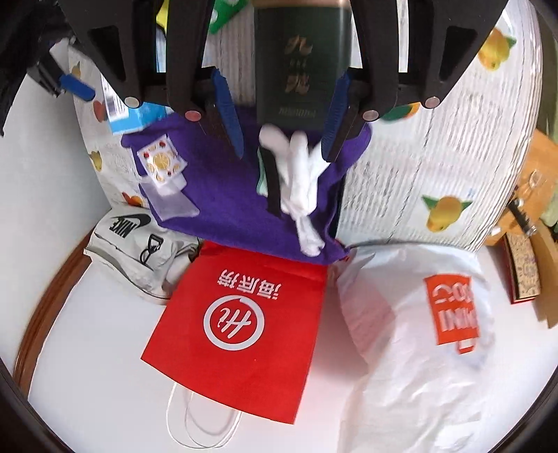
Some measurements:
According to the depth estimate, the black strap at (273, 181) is 23.9 cm from the camera.
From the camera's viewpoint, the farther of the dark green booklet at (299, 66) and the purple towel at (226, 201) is the purple towel.
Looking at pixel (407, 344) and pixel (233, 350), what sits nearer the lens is pixel (407, 344).
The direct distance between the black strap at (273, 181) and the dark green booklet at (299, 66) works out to 13.0 cm.
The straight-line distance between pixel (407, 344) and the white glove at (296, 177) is 19.8 cm.
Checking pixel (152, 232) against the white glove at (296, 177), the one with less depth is the white glove at (296, 177).
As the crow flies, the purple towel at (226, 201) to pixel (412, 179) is 27.2 cm.
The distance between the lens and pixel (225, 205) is 33.9 cm.
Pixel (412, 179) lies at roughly 22.6 cm from the camera.
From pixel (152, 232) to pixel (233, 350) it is 27.8 cm.
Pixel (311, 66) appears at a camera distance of 13.6 cm.
